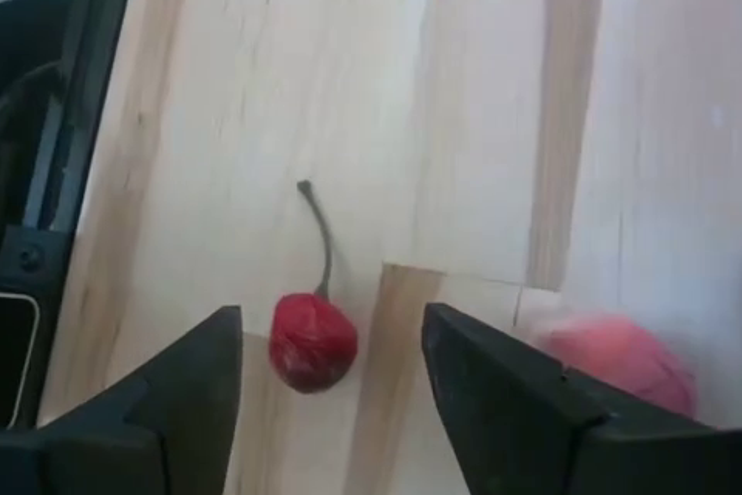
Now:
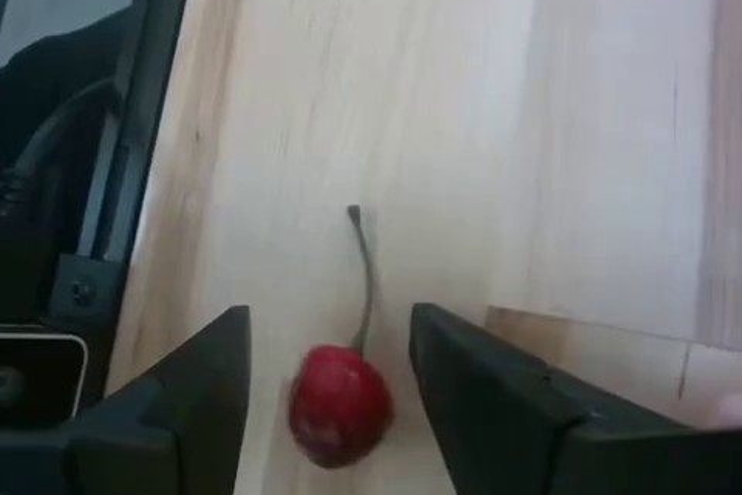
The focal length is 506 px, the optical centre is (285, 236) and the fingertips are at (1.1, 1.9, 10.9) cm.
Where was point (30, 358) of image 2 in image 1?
out of view
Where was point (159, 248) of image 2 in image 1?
[104, 221]
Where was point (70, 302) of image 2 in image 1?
[18, 268]
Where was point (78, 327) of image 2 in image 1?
[29, 288]
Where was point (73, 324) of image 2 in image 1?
[24, 286]
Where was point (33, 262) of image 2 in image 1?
out of view
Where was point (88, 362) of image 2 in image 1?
[40, 318]
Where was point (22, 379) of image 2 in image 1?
out of view
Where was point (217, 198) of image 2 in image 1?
[158, 177]
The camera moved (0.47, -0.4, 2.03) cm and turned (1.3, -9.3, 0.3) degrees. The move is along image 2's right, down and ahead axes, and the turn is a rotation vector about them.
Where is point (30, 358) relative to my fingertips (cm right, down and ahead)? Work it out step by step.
Match in image 1: out of view, so can't triangulate
Depth ≈ 11.1 cm
Right of the camera = (x - centre x) · depth / focal length = (30 - 285) · 11.1 / 506 = -5.6 cm
Down from the camera = (y - centre y) · depth / focal length = (358 - 236) · 11.1 / 506 = 2.7 cm
From the fingertips = (right, down, depth) - fingertips = (-5.6, 2.7, 11.1) - (1.1, 1.9, 10.9) = (-6.7, 0.8, 0.2) cm
Between the fingers? no
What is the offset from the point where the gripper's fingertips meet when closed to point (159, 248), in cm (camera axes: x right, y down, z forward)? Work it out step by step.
Match in image 1: (104, 221)
Lens distortion: small
Without the rotation = (104, 221) rotated by (-1.3, 9.3, -0.3) degrees = (192, 234)
Disparity in x = 192 - 159 = 33 px
Pixels from centre = 192 - 285 = -93 px
Depth = (focal length · move right - pixels from centre · move ahead) / disparity = (506 · 0.47 - (-93) · 2.03) / 33 = (237.82 - (-188.79)) / 33 = 426.61 / 33 = 12.9 cm
Right of the camera = (x - centre x) · depth / focal length = (159 - 285) · 12.9 / 506 = -3.2 cm
Down from the camera = (y - centre y) · depth / focal length = (248 - 236) · 12.9 / 506 = 0.3 cm
From the fingertips = (right, down, depth) - fingertips = (-3.2, 0.3, 12.9) - (1.1, 1.9, 10.9) = (-4.3, -1.6, 2.0) cm
Between the fingers? no
